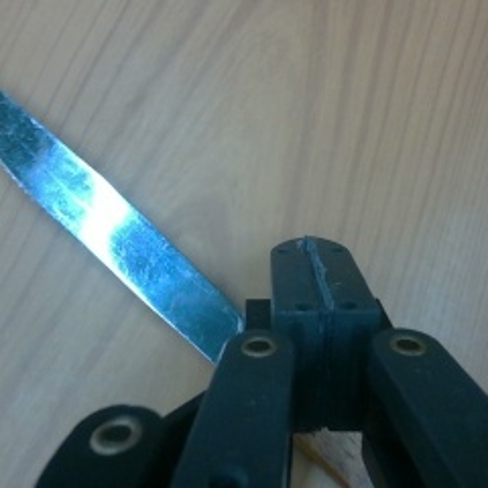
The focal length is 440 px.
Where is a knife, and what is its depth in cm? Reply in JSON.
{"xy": [92, 218], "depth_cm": 11.4}
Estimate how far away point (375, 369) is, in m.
0.07
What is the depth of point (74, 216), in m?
0.11
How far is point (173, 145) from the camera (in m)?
0.13
